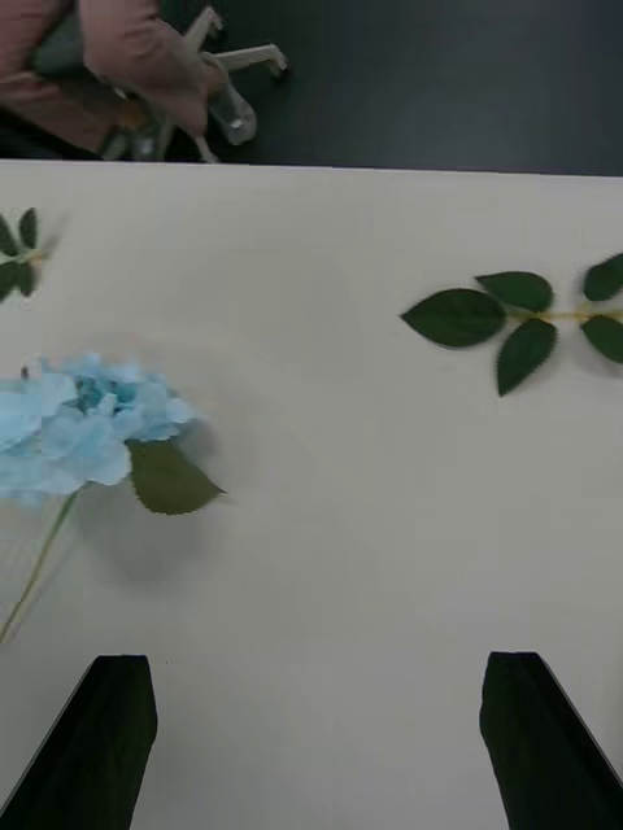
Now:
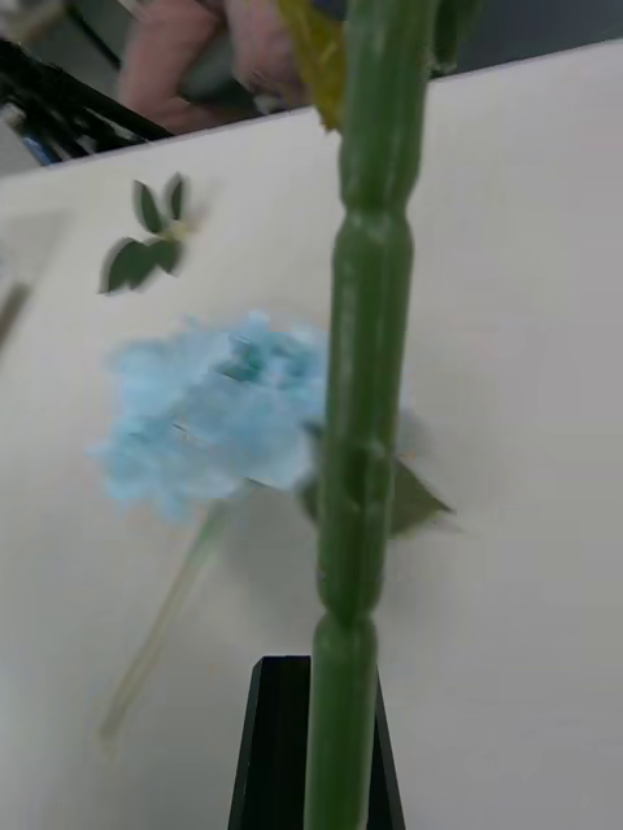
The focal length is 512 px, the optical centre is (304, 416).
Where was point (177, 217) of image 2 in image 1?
[31, 245]
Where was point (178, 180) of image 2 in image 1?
[32, 214]
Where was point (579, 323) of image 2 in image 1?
[309, 370]
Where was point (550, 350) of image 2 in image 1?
[292, 387]
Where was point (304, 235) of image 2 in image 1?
[139, 279]
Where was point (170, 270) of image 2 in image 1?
[26, 293]
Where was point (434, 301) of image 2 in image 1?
[227, 346]
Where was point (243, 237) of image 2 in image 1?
[90, 273]
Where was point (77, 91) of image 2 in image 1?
out of view
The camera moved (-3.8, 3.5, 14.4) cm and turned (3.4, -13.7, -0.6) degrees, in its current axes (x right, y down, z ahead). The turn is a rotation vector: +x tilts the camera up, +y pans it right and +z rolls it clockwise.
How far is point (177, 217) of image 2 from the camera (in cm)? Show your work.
Match in image 1: (31, 245)
Lens distortion: small
With the camera's turn undone = (31, 245) rotated by (-3.4, 13.7, 0.6) degrees = (177, 290)
Disparity in y = 290 - 217 = 73 px
Pixels from centre = 290 - 416 = -126 px
Depth = (focal length * move down - pixels from centre * move ahead) / disparity = (512 * 3.5 - (-126) * 14.4) / 73 = (1792 - (-1814.4)) / 73 = 3606.4 / 73 = 49.4 cm
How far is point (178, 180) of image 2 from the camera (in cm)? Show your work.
Match in image 1: (32, 214)
Lens distortion: small
With the camera's turn undone = (32, 214) rotated by (-3.4, 13.7, 0.6) degrees = (179, 262)
Disparity in y = 262 - 180 = 82 px
Pixels from centre = 262 - 416 = -154 px
Depth = (focal length * move down - pixels from centre * move ahead) / disparity = (512 * 3.5 - (-154) * 14.4) / 82 = (1792 - (-2217.6)) / 82 = 4009.6 / 82 = 48.9 cm
